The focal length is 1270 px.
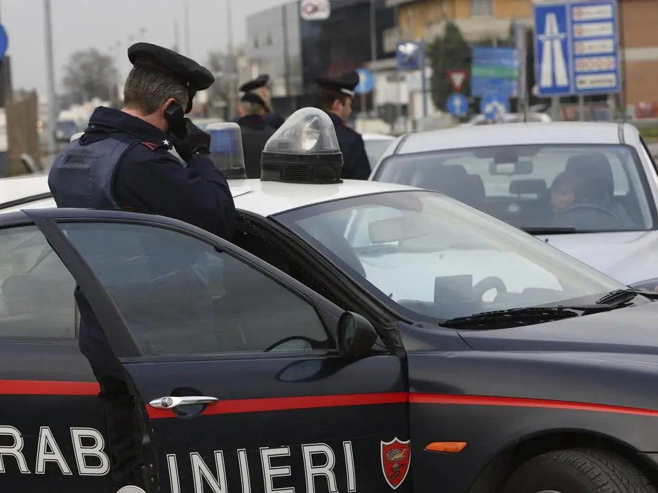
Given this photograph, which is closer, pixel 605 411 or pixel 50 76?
pixel 605 411

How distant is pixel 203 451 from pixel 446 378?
67 centimetres

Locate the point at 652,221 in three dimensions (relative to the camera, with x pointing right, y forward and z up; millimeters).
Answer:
(1694, 6645, 132)

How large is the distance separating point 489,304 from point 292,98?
3950 centimetres

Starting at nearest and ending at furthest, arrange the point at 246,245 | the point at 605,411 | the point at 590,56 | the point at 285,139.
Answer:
the point at 605,411 < the point at 246,245 < the point at 285,139 < the point at 590,56

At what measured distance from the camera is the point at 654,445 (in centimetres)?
314

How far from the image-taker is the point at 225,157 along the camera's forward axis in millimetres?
5102

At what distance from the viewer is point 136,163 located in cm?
379

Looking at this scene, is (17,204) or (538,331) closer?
(538,331)

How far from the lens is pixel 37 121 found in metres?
33.7

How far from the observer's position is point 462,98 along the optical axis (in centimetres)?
3743

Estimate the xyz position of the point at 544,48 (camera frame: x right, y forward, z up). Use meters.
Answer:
(4.13, 24.29, 3.79)

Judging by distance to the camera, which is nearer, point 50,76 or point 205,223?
point 205,223

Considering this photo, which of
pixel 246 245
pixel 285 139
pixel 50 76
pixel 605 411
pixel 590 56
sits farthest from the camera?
pixel 50 76

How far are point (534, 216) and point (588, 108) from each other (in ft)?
156

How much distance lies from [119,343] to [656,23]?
264ft

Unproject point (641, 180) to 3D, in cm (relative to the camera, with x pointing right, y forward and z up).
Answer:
(170, 690, 36)

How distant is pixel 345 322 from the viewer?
10.9ft

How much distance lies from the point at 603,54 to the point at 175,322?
79.2 feet

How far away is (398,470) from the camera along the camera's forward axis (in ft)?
11.1

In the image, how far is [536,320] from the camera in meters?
3.70

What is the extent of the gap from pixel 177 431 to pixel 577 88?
23011 millimetres

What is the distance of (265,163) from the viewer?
459cm
